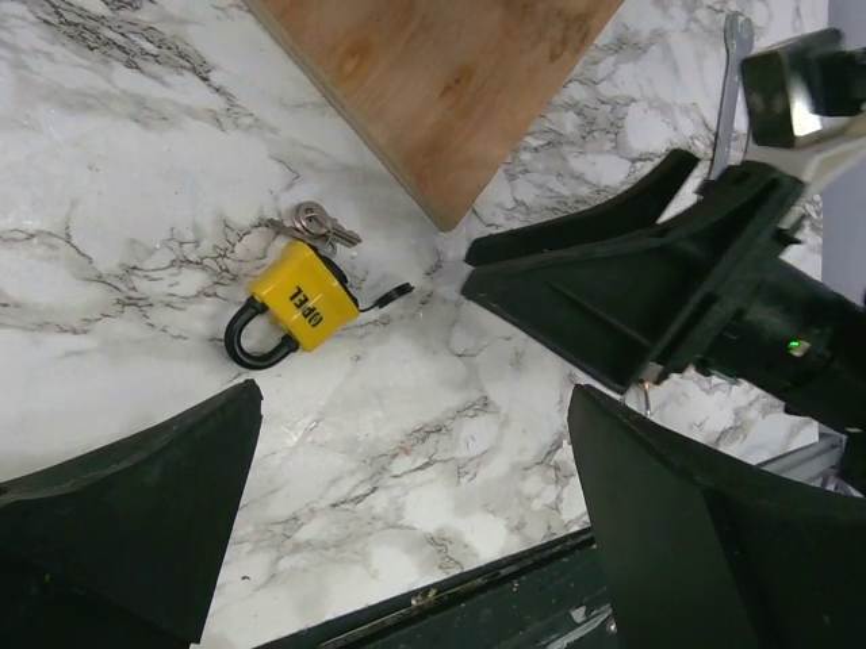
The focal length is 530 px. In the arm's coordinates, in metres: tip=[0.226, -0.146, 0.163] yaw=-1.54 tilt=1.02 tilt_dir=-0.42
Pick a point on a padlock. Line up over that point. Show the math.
Padlock: at (302, 290)
Going straight down, the gripper lands at: (263, 368)
Offset right in the picture ≈ 0.014 m
Offset up in the picture ≈ 0.040 m
Picture right, in the arm's axes = (cos(yaw), sin(yaw)) = (cos(-1.54), sin(-1.54)) = (0.031, -1.000)
Picture up, in the arm's axes = (-sin(yaw), cos(yaw)) = (1.000, 0.031)
Move = offset right × picture right + offset up × picture up = 0.014 × (0.031, -1.000) + 0.040 × (1.000, 0.031) = (0.040, -0.013) m
New position = tip + move = (0.226, -0.146) + (0.040, -0.013) = (0.266, -0.159) m
Length of the move = √(0.040² + (-0.013)²) = 0.042 m
Already lined up (within 0.02 m)? 0.042 ≥ 0.02, so no
